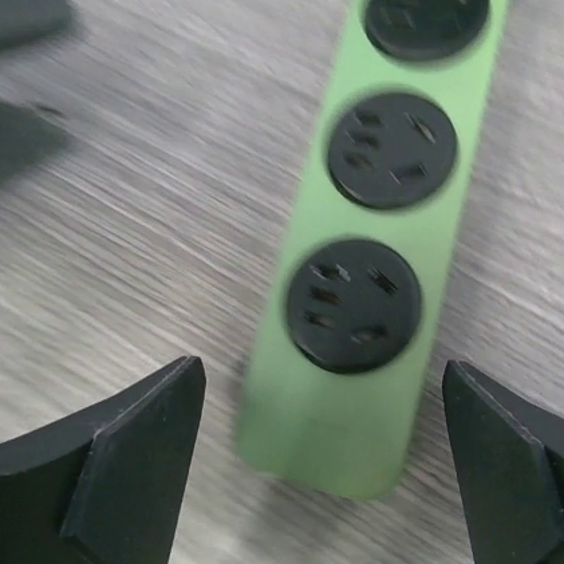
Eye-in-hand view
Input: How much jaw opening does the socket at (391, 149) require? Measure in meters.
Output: About 0.034 meters.
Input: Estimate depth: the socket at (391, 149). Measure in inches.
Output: About 5.6 inches.
